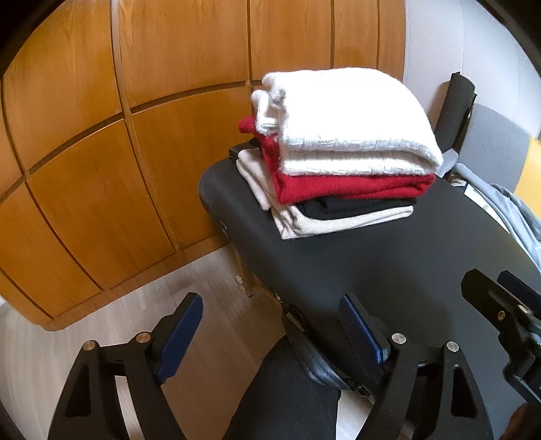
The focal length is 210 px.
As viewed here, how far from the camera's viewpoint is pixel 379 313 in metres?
0.20

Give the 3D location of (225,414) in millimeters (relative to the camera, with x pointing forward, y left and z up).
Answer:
(508, 147, -593)

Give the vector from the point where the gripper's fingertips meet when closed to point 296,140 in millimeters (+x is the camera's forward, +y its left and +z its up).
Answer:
(63, -28, 133)

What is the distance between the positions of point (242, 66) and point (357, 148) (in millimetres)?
584

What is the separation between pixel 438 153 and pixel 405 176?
0.06m

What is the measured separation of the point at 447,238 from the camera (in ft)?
0.88

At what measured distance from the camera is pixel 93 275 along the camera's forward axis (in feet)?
2.10

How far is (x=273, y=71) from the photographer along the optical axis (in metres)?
0.57

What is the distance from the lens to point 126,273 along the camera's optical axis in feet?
2.47

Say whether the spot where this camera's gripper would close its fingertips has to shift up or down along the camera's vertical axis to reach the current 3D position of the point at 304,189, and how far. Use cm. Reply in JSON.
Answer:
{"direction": "up", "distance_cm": 9.2}

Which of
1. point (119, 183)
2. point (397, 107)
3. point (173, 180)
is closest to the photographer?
point (397, 107)

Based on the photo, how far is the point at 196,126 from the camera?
1.892ft

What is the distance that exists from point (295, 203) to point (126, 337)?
0.90 meters

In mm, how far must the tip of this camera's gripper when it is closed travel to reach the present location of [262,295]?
735

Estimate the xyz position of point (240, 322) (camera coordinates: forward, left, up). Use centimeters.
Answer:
(75.4, 10.7, -32.4)

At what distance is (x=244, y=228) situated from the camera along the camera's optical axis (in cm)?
32.7

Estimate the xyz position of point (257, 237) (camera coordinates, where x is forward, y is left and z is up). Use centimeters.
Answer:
(30.8, 1.7, 0.1)

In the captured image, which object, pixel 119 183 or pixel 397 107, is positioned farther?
pixel 119 183

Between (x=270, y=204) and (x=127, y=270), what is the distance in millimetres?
776

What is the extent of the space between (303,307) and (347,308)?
0.507 feet

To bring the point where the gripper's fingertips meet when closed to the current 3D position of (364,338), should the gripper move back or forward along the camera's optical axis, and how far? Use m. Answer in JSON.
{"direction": "back", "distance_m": 0.056}

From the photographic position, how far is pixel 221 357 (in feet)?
2.15

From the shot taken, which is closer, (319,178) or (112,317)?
(319,178)

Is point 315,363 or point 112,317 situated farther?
point 112,317

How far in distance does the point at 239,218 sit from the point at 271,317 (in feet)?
1.81

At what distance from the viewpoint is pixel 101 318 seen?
2.337 ft

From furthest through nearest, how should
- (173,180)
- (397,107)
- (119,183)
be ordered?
(173,180), (119,183), (397,107)
